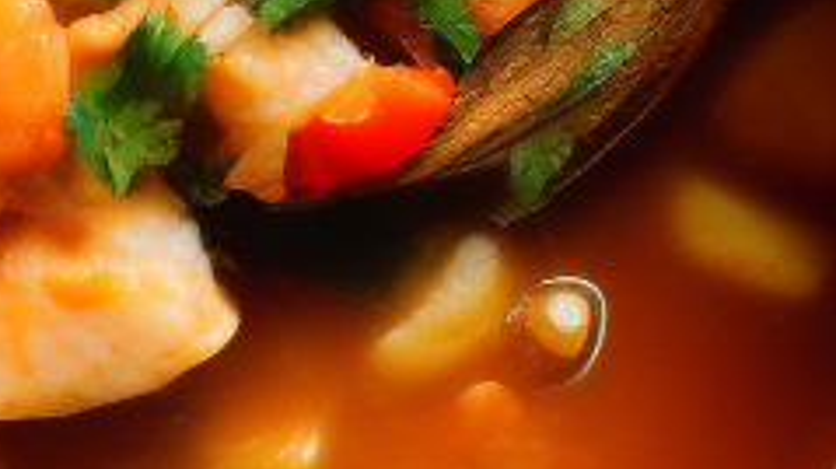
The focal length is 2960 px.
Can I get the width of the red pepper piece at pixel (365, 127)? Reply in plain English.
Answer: The red pepper piece at pixel (365, 127) is roughly 1.1 centimeters across.
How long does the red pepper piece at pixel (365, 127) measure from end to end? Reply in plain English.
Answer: The longest visible dimension of the red pepper piece at pixel (365, 127) is 2.2 centimeters.
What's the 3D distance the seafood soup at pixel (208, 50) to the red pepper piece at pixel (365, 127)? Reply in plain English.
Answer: Going straight from the seafood soup at pixel (208, 50) to the red pepper piece at pixel (365, 127) covers 2.0 centimeters.
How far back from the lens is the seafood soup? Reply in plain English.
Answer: The camera sees the seafood soup at a depth of 33.2 centimeters.
